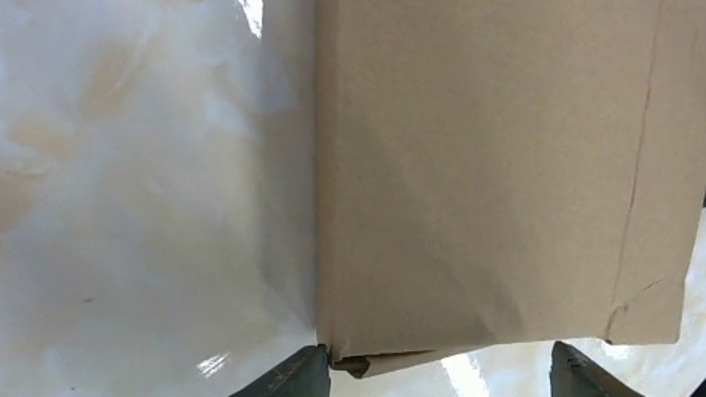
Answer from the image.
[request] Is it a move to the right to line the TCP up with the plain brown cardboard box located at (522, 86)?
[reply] yes
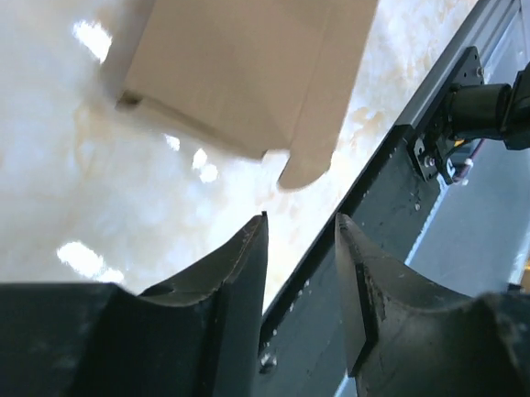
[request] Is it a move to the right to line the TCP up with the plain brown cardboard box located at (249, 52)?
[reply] no
